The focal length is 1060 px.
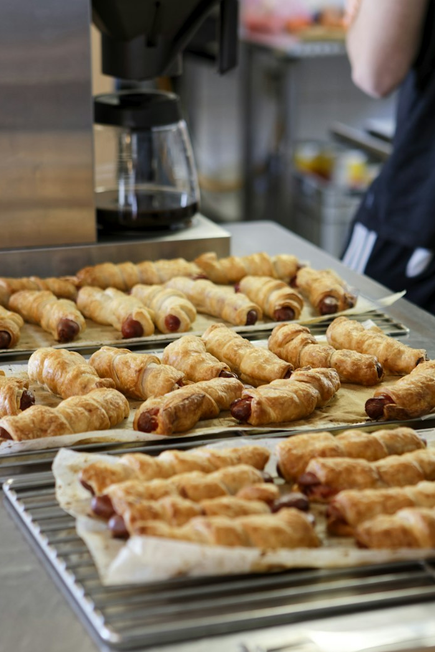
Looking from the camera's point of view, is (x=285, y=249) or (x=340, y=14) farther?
(x=340, y=14)

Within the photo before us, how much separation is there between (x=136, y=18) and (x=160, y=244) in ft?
1.37

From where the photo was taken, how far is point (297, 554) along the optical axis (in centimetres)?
100

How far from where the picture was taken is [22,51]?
1885 millimetres

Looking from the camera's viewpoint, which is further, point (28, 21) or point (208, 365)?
point (28, 21)

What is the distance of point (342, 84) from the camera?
19.2 feet

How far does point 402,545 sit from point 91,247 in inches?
45.0

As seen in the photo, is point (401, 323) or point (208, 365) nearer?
point (208, 365)

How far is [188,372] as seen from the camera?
149 cm

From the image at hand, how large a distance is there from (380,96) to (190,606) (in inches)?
63.7

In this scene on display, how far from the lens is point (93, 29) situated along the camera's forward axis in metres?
3.56

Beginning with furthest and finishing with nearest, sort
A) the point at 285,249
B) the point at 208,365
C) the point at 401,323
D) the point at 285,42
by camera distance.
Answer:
the point at 285,42
the point at 285,249
the point at 401,323
the point at 208,365

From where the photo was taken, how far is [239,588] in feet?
3.18

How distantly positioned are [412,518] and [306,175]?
13.8 feet

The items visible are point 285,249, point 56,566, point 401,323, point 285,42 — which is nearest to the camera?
point 56,566

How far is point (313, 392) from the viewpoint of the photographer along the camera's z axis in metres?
1.38

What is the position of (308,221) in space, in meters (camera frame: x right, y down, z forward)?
(0.44, -0.50, 5.11)

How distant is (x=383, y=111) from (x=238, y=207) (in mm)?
1006

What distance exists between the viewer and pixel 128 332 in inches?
65.9

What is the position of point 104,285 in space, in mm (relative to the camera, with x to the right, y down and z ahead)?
(-200, -72, 1887)

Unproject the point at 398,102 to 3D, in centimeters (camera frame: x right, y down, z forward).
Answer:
(40, -50, 237)

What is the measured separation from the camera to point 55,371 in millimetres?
1458

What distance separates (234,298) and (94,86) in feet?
6.44
